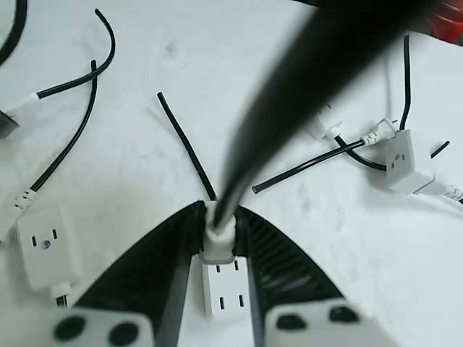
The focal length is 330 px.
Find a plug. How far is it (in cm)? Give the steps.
Location: (51, 252)
Opposite edges: (40, 213), (61, 296)
Size in the image = √((61 − 40)² + (296 − 213)²) = 86 px
Real size ≈ 5.5 cm
Distance = focal length × real size / size in the image = 330 × 5.5 / 86 = 21.1 cm
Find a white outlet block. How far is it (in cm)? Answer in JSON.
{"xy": [226, 282], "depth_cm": 20.5}
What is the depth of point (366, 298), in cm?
23.2
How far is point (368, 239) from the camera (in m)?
0.253
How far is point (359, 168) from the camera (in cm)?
28.3
